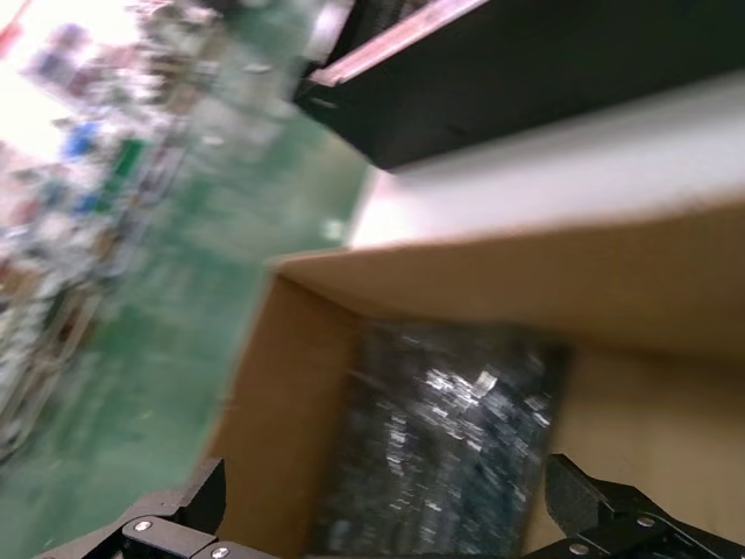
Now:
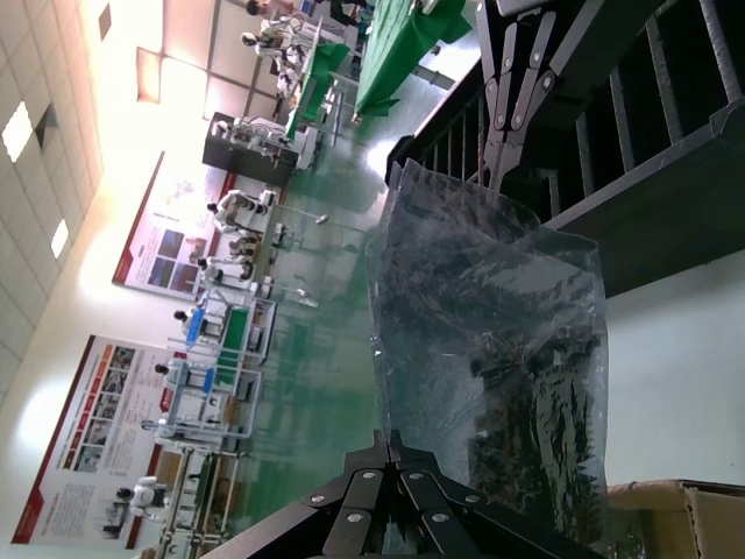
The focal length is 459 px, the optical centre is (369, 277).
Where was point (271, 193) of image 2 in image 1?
[215, 16]
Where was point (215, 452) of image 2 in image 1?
[76, 280]
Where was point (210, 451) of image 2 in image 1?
[70, 277]
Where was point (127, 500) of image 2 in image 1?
out of view
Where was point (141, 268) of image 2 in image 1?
[31, 51]
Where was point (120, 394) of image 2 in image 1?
out of view
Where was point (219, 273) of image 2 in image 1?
[129, 92]
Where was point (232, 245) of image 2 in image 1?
[153, 58]
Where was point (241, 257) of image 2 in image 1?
[160, 77]
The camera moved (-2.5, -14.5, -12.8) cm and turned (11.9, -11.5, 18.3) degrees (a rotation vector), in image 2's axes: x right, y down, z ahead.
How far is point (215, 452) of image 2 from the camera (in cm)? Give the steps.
In image 1: (76, 280)
Lens distortion: small
Without the rotation = (76, 280) rotated by (-11.9, 11.5, -18.3) degrees = (211, 444)
Disparity in y = 444 - 452 = -8 px, too small to triangulate
Depth ≈ 604.2 cm
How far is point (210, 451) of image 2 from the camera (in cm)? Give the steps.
In image 1: (70, 277)
Lens distortion: small
Without the rotation = (70, 277) rotated by (-11.9, 11.5, -18.3) degrees = (206, 443)
Disparity in y = 443 - 451 = -8 px, too small to triangulate
Depth ≈ 605.3 cm
